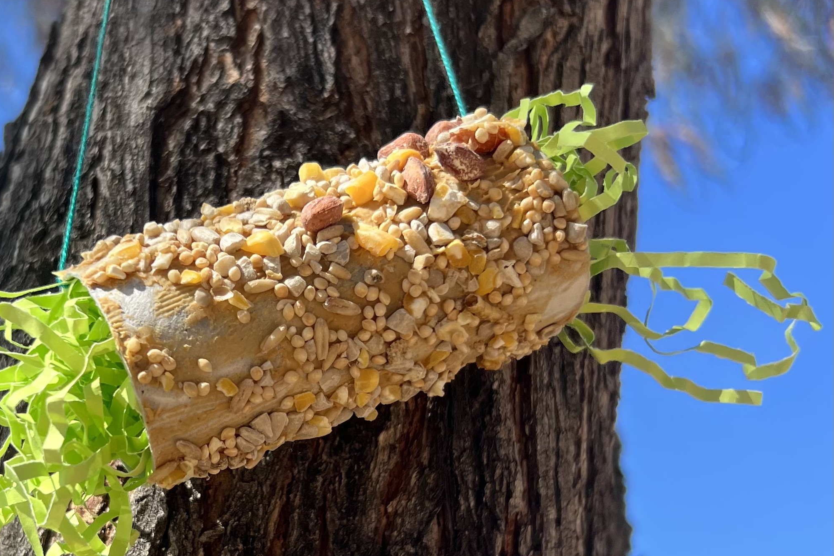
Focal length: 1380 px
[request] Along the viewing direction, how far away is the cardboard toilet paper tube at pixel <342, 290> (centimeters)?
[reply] 28.5 centimeters.
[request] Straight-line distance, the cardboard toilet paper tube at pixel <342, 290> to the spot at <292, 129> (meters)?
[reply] Somewhere around 0.091 meters.
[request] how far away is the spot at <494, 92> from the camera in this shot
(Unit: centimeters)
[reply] 38.4 centimeters, roughly.
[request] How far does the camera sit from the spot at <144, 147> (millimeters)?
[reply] Somewhere near 370 millimeters.
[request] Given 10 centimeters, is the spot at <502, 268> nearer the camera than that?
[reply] No
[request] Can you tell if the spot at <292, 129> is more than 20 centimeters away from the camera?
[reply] Yes
